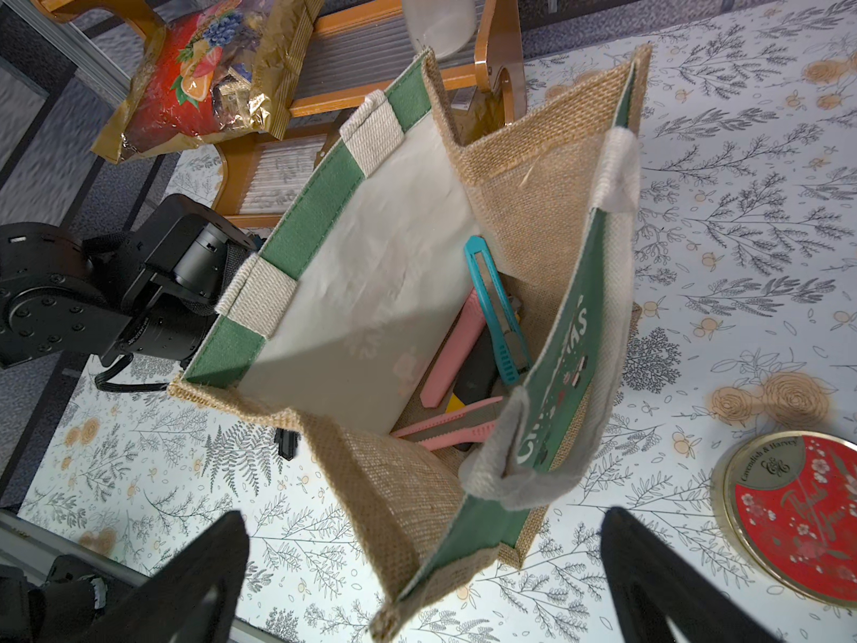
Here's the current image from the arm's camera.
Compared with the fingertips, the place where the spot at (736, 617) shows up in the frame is lower.
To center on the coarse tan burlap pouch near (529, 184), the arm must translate right.
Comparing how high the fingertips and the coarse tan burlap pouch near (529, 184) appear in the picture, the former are lower.
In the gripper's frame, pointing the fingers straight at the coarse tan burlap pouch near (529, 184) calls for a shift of 6.7 cm to the right and 6.0 cm up.
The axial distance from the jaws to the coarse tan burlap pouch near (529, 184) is 17.8 cm.
